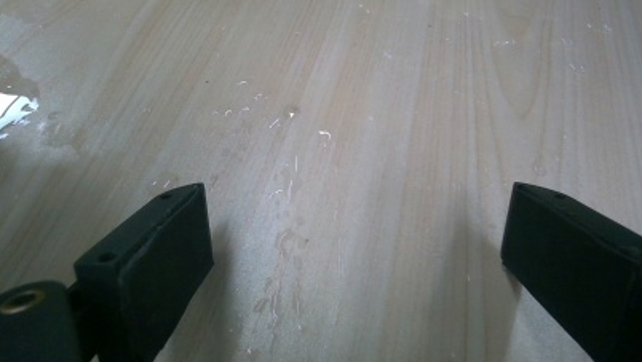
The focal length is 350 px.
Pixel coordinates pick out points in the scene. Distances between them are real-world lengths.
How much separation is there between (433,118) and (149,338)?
10.7 cm

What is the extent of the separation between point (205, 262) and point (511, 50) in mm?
141

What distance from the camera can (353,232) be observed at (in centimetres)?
10.4

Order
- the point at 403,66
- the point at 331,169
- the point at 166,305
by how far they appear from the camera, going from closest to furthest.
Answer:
the point at 166,305 → the point at 331,169 → the point at 403,66

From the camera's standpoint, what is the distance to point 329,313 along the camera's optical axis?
9.3 cm

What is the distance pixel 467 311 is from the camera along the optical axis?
9.4 centimetres

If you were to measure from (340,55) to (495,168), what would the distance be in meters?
0.072

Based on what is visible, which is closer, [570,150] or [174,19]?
[570,150]

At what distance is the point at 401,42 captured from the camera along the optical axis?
14.2 cm

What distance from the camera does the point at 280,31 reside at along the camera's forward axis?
145mm

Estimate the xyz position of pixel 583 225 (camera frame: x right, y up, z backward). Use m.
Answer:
(0.051, -0.009, -0.066)

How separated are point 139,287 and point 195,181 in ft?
0.178

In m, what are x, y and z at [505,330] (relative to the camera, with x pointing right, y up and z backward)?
(0.049, -0.040, -0.092)

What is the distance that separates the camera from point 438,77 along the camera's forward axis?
13.3 centimetres

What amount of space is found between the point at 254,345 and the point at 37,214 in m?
0.079

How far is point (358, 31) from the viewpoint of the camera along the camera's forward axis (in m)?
0.145

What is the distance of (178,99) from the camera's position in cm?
12.7

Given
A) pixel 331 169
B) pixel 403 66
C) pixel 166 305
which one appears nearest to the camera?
pixel 166 305

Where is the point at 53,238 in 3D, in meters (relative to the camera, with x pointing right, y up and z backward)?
(-0.079, -0.017, -0.103)

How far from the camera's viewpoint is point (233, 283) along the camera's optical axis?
3.82 inches

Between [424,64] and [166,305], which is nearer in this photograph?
[166,305]
